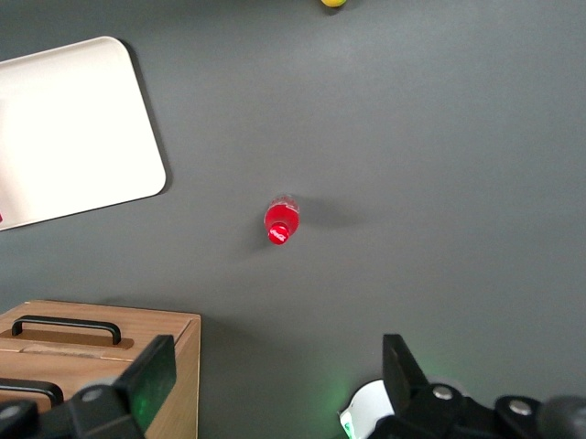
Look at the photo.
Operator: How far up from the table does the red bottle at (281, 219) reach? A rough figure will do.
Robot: 162 millimeters
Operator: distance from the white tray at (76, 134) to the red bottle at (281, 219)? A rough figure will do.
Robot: 396 millimeters
